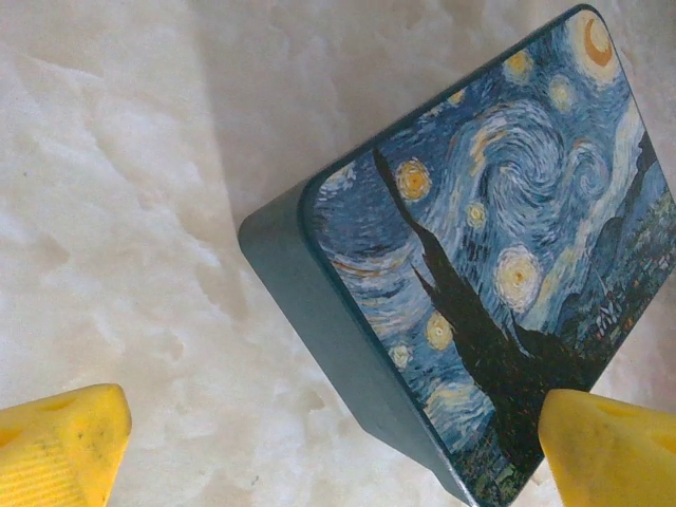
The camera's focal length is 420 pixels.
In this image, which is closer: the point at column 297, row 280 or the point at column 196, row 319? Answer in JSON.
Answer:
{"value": "point at column 297, row 280"}
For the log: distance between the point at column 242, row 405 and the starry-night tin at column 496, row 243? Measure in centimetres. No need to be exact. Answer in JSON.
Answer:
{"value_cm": 12}
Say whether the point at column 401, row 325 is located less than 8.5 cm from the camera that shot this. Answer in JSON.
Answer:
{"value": false}
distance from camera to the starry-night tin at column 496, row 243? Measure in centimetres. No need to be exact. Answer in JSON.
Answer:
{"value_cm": 14}
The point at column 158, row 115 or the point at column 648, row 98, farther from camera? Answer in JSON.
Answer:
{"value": "point at column 648, row 98"}
